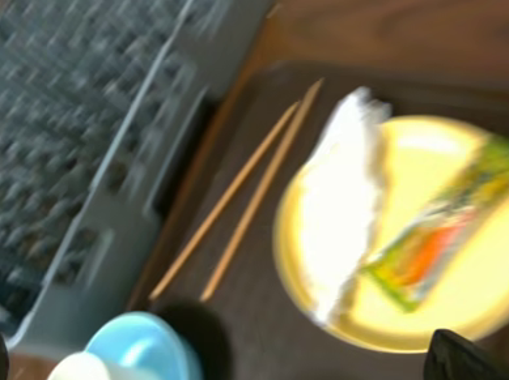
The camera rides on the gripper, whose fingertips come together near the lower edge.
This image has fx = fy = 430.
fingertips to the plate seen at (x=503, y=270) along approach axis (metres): 0.173
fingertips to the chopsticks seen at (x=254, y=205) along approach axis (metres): 0.299
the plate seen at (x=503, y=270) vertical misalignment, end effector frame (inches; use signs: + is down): 3.4
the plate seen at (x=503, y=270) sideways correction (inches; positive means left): -7.8
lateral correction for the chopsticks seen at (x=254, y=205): right
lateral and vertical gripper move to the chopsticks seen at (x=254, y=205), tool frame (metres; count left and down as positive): [-0.040, 0.094]
